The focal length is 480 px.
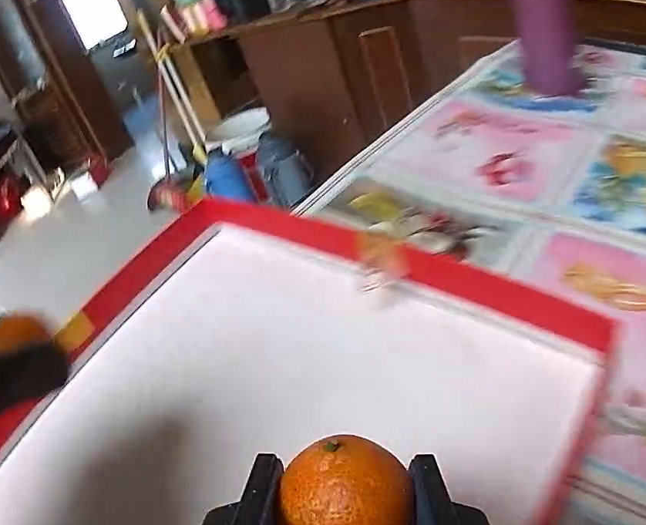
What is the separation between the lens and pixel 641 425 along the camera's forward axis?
152 mm

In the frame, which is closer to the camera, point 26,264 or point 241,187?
point 241,187

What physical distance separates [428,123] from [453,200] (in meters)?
0.112

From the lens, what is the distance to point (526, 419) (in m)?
0.169

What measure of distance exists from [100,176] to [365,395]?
10.941ft

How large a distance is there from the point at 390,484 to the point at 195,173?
2.238 m

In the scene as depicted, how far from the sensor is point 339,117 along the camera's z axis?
4.975 ft

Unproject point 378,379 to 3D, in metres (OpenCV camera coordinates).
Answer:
(0.024, 0.051, 0.202)

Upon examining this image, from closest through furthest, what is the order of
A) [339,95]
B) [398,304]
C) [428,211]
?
[398,304]
[428,211]
[339,95]

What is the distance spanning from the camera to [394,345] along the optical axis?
0.705ft

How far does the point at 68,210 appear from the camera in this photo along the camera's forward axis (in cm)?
290.3

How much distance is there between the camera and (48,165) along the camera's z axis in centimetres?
372.5

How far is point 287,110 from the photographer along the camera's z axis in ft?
5.400

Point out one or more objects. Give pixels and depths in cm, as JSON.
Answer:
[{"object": "red-rimmed white tray", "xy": [475, 286], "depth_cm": 20.6}]

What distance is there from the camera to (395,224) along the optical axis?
0.296 m

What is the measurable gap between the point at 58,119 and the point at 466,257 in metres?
3.996

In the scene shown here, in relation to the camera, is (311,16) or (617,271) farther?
(311,16)

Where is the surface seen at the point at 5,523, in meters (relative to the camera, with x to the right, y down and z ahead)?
(-0.178, 0.132, 0.187)
